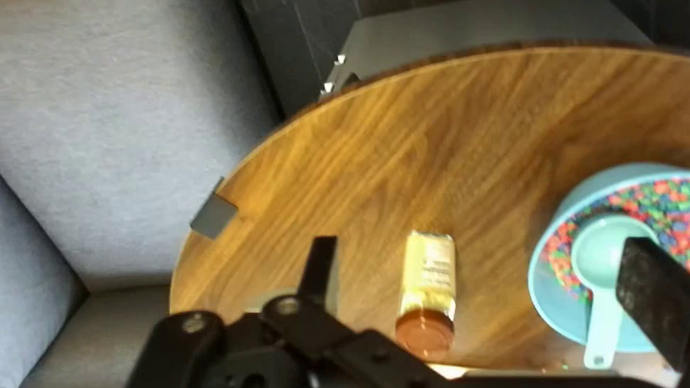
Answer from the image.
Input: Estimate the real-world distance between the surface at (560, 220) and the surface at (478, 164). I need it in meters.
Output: Approximately 0.077 m
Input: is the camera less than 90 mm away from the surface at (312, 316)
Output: No
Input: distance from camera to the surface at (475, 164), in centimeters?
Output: Approximately 41.4 cm
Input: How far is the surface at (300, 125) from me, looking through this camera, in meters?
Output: Approximately 0.421 m
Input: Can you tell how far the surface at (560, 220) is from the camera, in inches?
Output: Approximately 14.8 in
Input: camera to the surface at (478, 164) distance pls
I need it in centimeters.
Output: Approximately 41.3 cm
